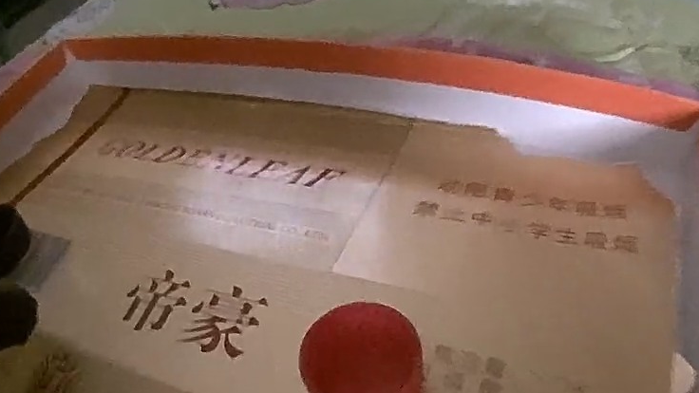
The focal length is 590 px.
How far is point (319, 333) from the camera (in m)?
0.15
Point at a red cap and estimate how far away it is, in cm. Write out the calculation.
Location: (361, 362)
Endpoints: (298, 369), (423, 361)
Size in the image = √((423 − 298)² + (369 − 361)²) = 125 px
Actual size ≈ 3.1 cm
Depth = focal length × actual size / size in the image = 590 × 3.1 / 125 = 14.6 cm
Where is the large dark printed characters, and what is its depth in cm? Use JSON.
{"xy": [195, 316], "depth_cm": 17.0}
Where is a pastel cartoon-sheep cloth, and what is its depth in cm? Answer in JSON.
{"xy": [587, 6], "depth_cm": 30.4}
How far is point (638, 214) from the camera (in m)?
0.19
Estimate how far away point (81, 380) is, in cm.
15.9
